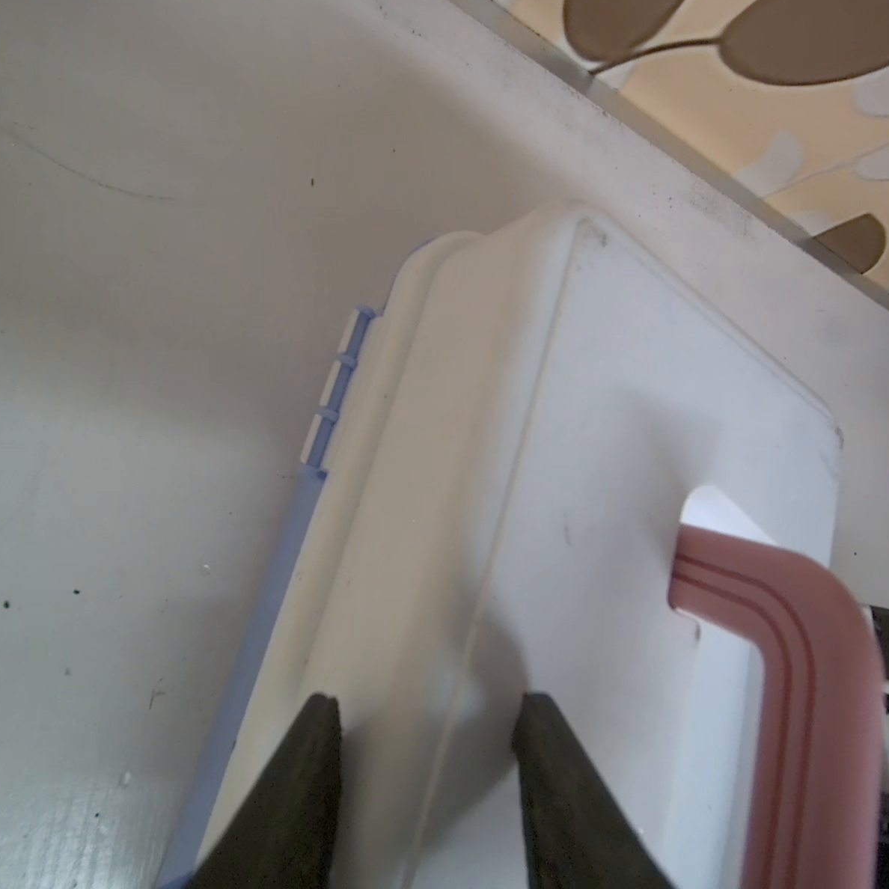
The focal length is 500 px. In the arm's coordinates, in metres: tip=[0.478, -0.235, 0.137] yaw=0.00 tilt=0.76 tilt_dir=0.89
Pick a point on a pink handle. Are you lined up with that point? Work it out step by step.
Pink handle: at (753, 587)
Going straight down, the gripper lands at: (426, 728)
Offset right in the image ≈ 0.052 m
Offset up in the image ≈ 0.024 m
Image right, in the arm's axes = (cos(yaw), sin(yaw)) = (cos(0.00), sin(0.00)) = (1.000, 0.000)
Image up, in the arm's axes = (-sin(yaw), cos(yaw)) = (0.000, 1.000)
Move = offset right · image right + offset up · image up = 0.052 · (1.000, 0.000) + 0.024 · (0.000, 1.000) = (0.052, 0.024) m
Goal = tip + move = (0.478, -0.235) + (0.052, 0.024) = (0.530, -0.211) m
Distance to move = √(0.052² + 0.024²) = 0.057 m
Lined up (within 0.02 m)? 0.057 ≥ 0.02, so no
